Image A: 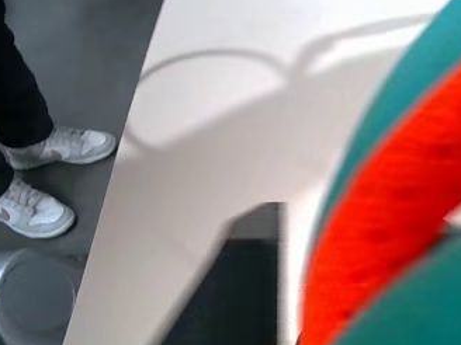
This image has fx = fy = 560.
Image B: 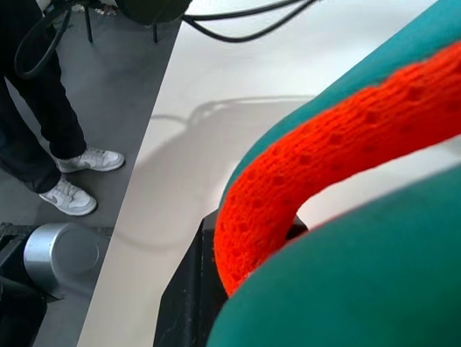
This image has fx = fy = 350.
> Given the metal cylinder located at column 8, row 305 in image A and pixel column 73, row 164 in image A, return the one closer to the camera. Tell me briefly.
It's the metal cylinder located at column 8, row 305 in image A.
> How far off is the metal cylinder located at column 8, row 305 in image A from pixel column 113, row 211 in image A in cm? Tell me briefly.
Approximately 8.6 cm.
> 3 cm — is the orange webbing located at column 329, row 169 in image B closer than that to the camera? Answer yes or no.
No.
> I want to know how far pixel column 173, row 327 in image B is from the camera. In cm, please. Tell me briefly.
6.1 cm or so.
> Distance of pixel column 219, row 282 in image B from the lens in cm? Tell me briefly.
Roughly 6.2 cm.
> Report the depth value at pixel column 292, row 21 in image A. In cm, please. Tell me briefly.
37.7 cm or so.
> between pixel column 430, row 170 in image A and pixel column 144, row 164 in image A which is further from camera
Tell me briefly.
Pixel column 144, row 164 in image A is the farther one.
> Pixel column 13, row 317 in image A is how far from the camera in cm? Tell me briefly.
Estimated at 33.3 cm.
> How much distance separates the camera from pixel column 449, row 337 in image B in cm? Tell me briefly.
Approximately 5.3 cm.
